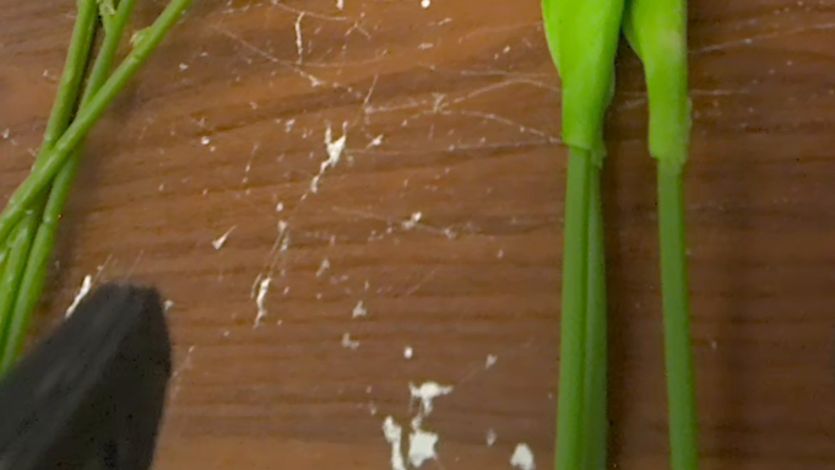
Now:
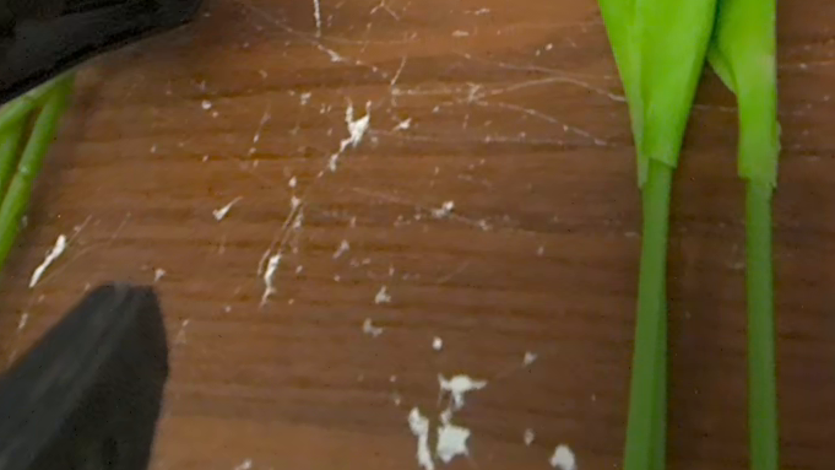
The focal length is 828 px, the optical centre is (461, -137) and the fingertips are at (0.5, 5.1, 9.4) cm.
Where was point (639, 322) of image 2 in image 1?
[567, 309]
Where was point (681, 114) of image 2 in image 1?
[597, 99]
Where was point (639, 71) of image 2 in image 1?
[559, 60]
